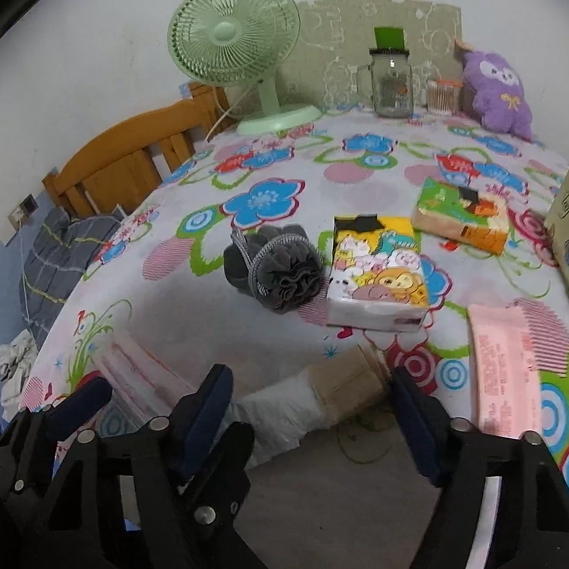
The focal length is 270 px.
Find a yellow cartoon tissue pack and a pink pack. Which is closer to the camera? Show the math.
Yellow cartoon tissue pack: pixel (376, 290), depth ≈ 12.9 cm
Pink pack: pixel (508, 383), depth ≈ 10.2 cm
Comparison: 10.2 < 12.9
Closer to the camera: pink pack
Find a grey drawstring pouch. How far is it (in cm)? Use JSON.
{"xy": [273, 264], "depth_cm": 13.9}
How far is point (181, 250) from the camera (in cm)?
22.4
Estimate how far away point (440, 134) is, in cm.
33.2
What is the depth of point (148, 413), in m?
0.12
